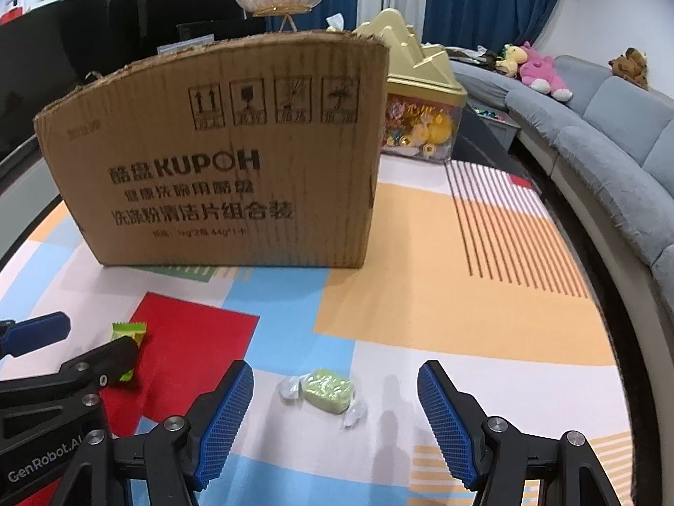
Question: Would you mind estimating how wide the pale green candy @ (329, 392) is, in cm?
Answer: ~2.8 centimeters.

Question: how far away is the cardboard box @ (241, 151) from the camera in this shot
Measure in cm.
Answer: ~13.6 centimeters.

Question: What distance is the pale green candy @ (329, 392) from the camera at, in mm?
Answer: ~141 millimeters.

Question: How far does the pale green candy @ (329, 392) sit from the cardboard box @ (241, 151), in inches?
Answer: ~5.1 inches.

